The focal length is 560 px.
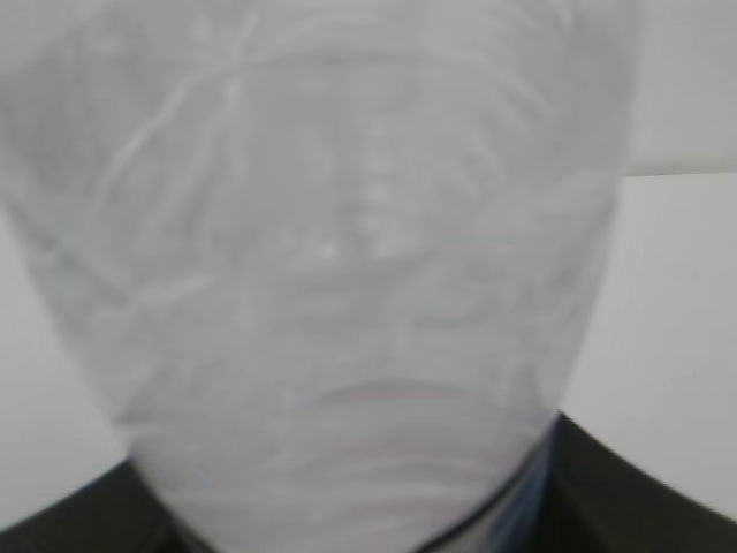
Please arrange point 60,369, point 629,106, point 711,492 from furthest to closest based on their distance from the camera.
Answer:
point 629,106 → point 60,369 → point 711,492

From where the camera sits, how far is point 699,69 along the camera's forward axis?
372mm

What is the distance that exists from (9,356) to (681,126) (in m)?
0.449

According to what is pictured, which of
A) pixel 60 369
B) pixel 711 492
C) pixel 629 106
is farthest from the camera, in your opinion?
pixel 629 106

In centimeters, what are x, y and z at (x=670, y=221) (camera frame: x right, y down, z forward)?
(19.4, -2.2, 36.9)

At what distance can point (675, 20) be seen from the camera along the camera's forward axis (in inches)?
13.79

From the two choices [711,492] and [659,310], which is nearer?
[711,492]

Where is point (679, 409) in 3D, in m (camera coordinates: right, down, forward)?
(0.143, 0.071, 0.265)

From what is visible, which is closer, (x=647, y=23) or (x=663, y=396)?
(x=663, y=396)

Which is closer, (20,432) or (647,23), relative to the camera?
(20,432)

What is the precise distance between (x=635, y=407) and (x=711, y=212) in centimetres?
17.7

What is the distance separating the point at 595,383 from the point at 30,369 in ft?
0.964

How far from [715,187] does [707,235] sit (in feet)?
0.189

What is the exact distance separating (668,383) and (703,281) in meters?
0.084

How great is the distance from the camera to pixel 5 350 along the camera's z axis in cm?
31.6

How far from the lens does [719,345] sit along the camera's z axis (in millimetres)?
292

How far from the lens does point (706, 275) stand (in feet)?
1.085

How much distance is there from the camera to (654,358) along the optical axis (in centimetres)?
28.8

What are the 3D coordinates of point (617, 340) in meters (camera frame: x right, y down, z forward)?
(0.129, 0.044, 0.298)

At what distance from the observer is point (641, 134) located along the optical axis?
0.404 metres

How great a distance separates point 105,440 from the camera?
0.885 ft

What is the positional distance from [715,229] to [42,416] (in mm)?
401

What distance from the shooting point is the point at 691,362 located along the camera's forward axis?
28.5 centimetres
